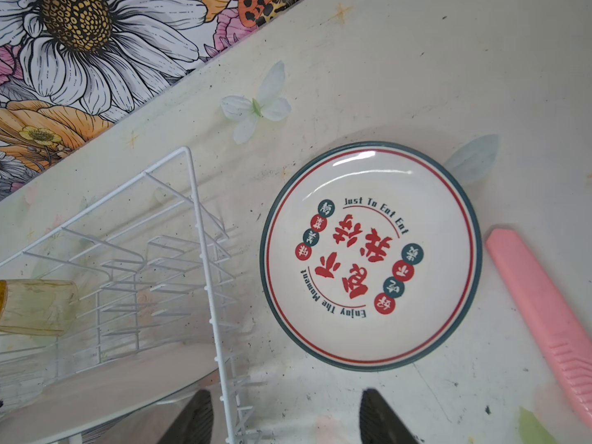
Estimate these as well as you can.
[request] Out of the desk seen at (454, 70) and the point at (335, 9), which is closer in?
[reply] desk seen at (454, 70)
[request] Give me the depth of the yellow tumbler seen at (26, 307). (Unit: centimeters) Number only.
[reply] 35.7
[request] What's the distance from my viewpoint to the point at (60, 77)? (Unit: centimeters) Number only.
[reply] 44.9
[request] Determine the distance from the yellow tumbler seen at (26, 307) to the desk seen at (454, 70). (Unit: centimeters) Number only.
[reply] 58.6
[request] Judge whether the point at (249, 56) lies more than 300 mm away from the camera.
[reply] Yes
